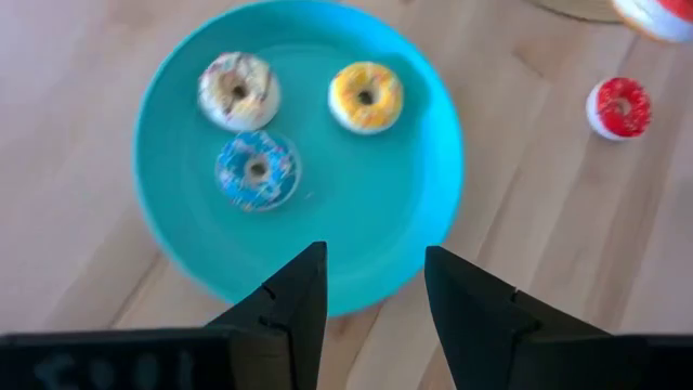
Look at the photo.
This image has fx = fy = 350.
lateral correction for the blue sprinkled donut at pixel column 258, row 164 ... Left
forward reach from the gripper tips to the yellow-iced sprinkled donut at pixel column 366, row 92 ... 14.8 cm
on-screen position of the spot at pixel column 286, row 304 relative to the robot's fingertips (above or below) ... Below
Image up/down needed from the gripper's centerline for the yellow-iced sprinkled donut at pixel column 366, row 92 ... Up
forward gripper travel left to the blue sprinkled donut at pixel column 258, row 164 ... 11.0 cm
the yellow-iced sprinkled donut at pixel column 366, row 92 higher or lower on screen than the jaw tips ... Higher
